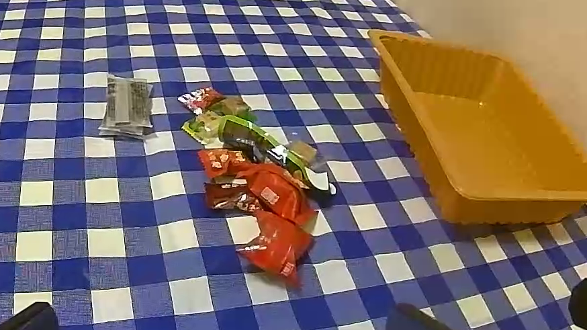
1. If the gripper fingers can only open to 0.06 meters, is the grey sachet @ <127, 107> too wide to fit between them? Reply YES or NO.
NO
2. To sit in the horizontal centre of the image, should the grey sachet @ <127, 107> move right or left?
Right
